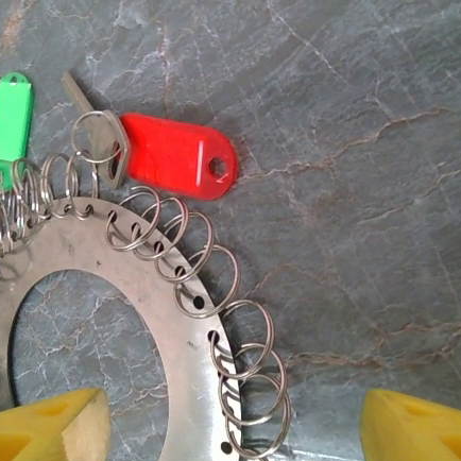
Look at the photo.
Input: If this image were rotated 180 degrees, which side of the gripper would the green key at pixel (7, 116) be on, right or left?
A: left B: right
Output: B
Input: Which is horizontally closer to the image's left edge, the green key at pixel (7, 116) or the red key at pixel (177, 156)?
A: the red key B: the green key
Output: B
